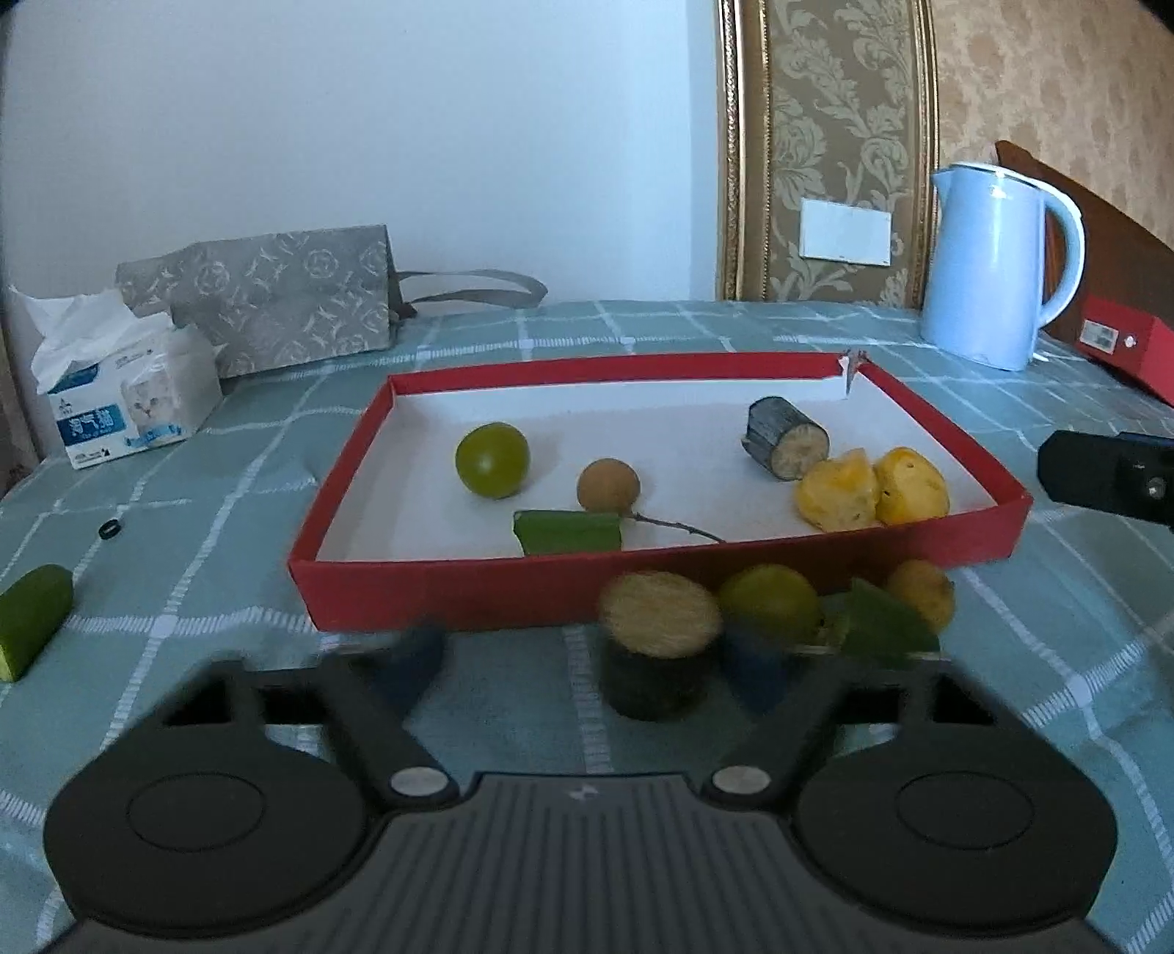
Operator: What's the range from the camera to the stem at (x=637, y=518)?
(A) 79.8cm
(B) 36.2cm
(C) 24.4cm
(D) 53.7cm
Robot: C
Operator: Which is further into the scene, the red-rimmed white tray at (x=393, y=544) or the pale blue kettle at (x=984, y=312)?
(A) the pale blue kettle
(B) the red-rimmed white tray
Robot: A
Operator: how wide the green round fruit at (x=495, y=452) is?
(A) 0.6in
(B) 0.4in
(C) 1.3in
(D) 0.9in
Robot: C
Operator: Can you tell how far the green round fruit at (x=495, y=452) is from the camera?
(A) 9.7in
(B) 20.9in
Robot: A
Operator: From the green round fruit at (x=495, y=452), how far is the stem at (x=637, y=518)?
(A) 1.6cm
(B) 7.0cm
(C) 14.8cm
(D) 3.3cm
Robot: B
